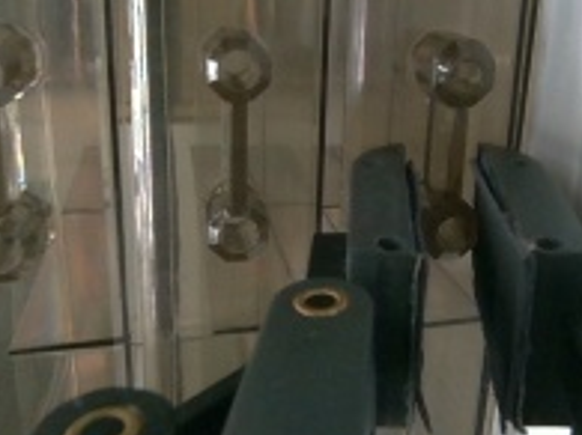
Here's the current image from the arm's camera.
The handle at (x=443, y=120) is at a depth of 9 centimeters.
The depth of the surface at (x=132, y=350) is 10 centimeters.
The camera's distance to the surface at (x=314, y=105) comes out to 9 centimeters.
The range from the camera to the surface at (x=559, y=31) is 10 centimeters.
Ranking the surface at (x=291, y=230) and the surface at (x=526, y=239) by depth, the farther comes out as the surface at (x=291, y=230).
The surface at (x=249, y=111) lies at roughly 9 centimeters from the camera.
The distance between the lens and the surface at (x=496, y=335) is 8 centimeters.
